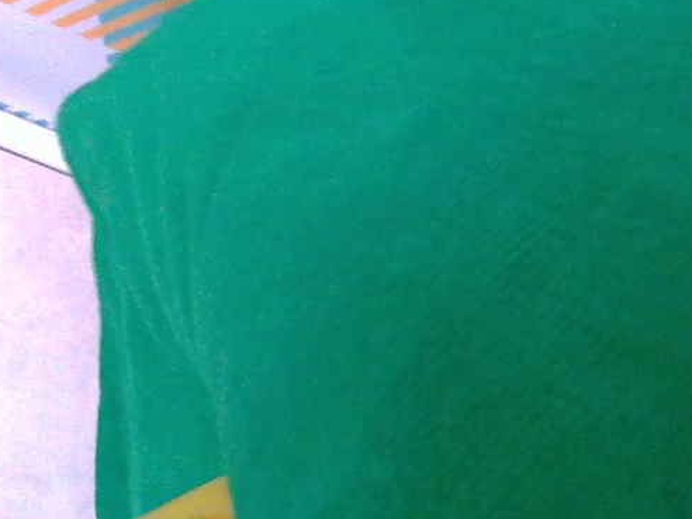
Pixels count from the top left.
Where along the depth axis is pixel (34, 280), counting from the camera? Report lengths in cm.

Roughly 28 cm.

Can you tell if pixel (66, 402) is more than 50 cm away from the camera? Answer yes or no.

No.

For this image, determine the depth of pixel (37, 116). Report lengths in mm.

The camera is 317 mm from pixel (37, 116).

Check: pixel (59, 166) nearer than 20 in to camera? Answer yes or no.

Yes.

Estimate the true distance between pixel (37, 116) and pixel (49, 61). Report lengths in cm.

Around 6 cm, point to point.

